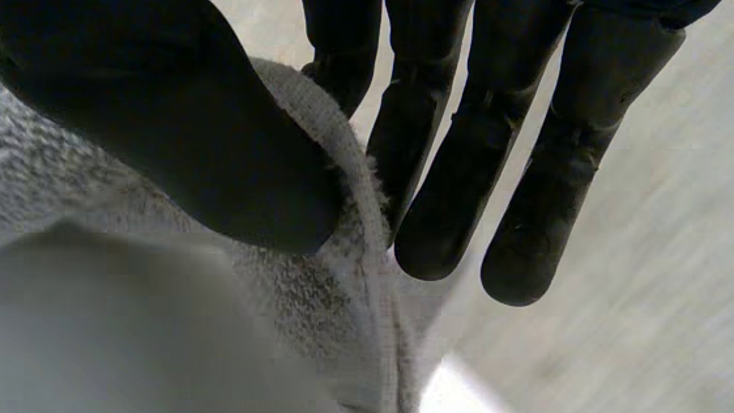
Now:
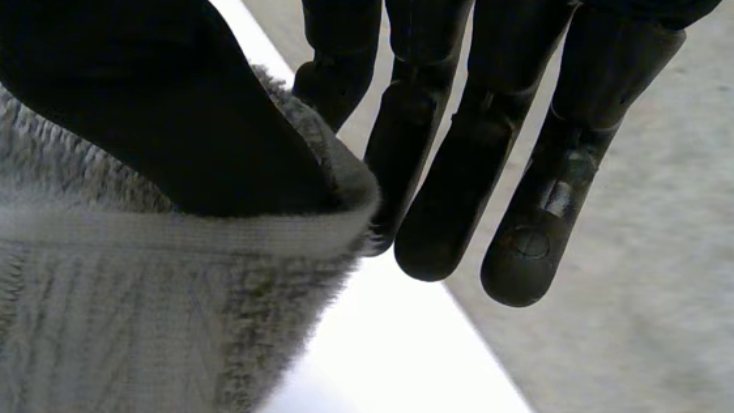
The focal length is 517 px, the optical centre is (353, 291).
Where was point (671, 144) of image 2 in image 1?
[688, 198]
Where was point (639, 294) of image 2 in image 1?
[694, 360]
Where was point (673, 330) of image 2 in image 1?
out of view
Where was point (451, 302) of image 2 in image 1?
[481, 401]
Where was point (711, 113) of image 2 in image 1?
[721, 163]
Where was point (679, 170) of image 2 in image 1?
[704, 223]
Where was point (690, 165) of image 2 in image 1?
[713, 216]
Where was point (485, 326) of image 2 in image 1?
out of view
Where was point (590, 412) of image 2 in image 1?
out of view
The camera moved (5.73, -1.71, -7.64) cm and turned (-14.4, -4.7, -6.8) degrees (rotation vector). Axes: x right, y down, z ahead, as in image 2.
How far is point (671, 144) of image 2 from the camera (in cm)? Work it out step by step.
Match in image 1: (688, 198)
Lens distortion: small
With the camera's turn undone = (688, 198) rotated by (14.4, 4.7, 6.8) degrees = (799, 94)
Parallax in x = 799 - 671 = 128 px
Pixels from centre = 799 - 353 = 446 px
Depth = (focal length * move right - pixels from centre * move ahead) / parallax = (517 * 5.73 - 446 * (-7.64)) / 128 = (2962.41 - (-3407.44)) / 128 = 6369.85 / 128 = 49.8 cm
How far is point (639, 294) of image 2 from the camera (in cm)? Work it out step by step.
Match in image 1: (694, 360)
Lens distortion: small
With the camera's turn undone = (694, 360) rotated by (14.4, 4.7, 6.8) degrees = (750, 274)
Parallax in x = 750 - 639 = 111 px
Pixels from centre = 750 - 353 = 397 px
Depth = (focal length * move right - pixels from centre * move ahead) / parallax = (517 * 5.73 - 397 * (-7.64)) / 111 = (2962.41 - (-3033.08)) / 111 = 5995.49 / 111 = 54.0 cm
